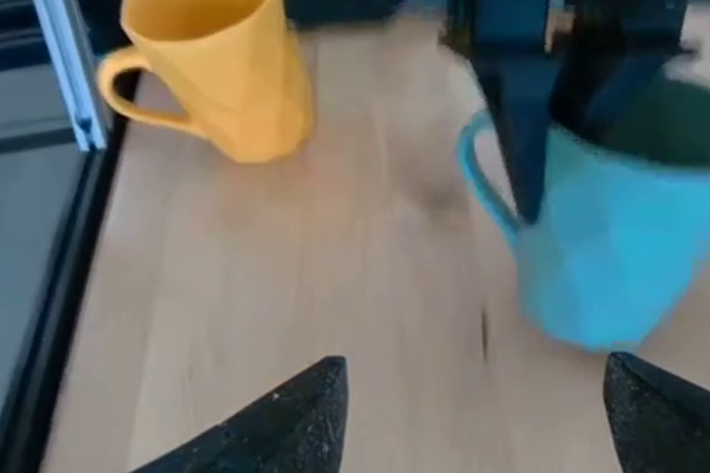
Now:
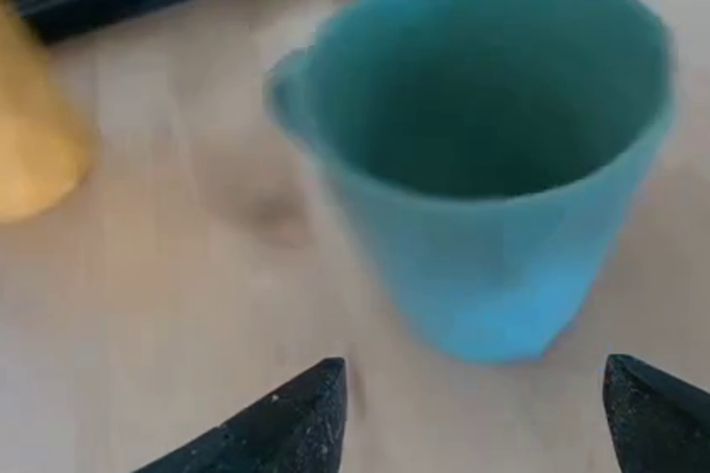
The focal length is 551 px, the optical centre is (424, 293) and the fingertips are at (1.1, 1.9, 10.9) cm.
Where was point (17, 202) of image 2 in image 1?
[259, 152]
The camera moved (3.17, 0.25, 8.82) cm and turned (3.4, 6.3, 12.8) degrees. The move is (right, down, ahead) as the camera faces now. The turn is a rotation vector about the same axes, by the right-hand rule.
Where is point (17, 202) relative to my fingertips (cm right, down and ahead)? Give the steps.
Same point in image 1: (259, 152)
Lens distortion: small
With the camera's turn undone = (259, 152) rotated by (-3.4, -6.3, -12.8) degrees = (168, 229)
Shift in x = 168 - 17 = 151 px
Pixels from centre = 168 - 424 = -256 px
Depth = (focal length × move right - pixels from centre × move ahead) / shift = (551 × 3.17 - (-256) × 8.82) / 151 = (1746.67 - (-2257.92)) / 151 = 4004.59 / 151 = 26.5 cm
Right of the camera ≈ -19.8 cm
Down from the camera ≈ -4.5 cm
Offset = (right, down, depth) - fingertips = (-19.8, -4.5, 26.5) - (1.1, 1.9, 10.9) = (-20.9, -6.4, 15.6) cm
Between the fingers? no
